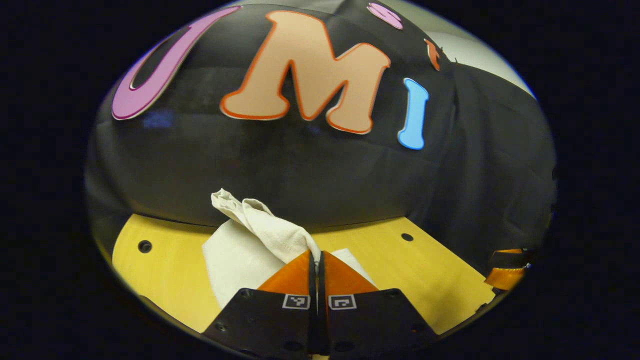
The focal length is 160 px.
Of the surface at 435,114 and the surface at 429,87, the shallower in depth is the surface at 429,87.
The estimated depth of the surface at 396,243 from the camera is 455 millimetres.
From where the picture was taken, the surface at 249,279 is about 129 millimetres away.
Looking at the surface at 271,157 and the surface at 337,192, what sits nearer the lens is the surface at 271,157.
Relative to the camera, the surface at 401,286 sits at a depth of 270 millimetres.
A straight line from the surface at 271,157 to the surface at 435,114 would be 635 millimetres long.
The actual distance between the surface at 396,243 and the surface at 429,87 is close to 670 millimetres.
